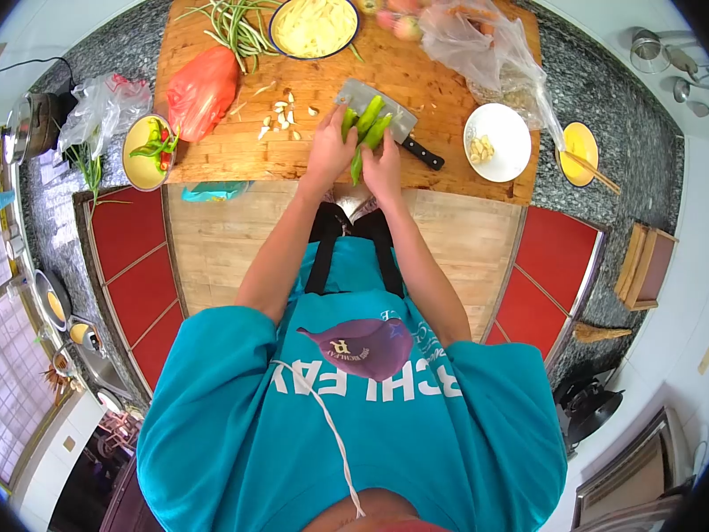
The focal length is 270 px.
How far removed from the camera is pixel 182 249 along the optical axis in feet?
4.580

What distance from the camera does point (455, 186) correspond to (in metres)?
0.574

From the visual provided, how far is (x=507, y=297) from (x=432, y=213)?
0.665 metres

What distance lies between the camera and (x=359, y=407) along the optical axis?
23.2 centimetres

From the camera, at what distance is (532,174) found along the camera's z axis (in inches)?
21.64

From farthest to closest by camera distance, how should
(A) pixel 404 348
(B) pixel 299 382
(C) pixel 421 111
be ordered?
(C) pixel 421 111 → (A) pixel 404 348 → (B) pixel 299 382

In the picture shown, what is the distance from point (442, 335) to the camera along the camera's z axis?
378 millimetres

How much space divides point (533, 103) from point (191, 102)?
723 mm

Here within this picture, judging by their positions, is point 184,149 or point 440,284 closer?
point 440,284

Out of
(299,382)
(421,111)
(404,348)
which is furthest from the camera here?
(421,111)

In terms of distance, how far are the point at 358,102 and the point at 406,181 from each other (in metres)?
0.201

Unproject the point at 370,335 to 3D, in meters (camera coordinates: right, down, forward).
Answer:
(0.021, 0.086, 0.330)

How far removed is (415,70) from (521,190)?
0.382m

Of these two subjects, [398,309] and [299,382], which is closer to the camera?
[299,382]

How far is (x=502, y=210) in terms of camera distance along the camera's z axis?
1.281 metres

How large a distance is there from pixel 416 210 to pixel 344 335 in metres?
1.144

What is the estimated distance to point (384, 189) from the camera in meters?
0.417

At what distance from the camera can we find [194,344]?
27.1 centimetres

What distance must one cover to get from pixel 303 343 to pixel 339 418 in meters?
0.116

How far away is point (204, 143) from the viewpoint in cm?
51.7

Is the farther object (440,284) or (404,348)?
(440,284)

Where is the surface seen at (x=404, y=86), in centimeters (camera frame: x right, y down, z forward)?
(10.8, -37.5, 47.5)

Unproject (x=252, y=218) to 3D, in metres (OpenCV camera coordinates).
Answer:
(-0.557, -0.261, 1.402)
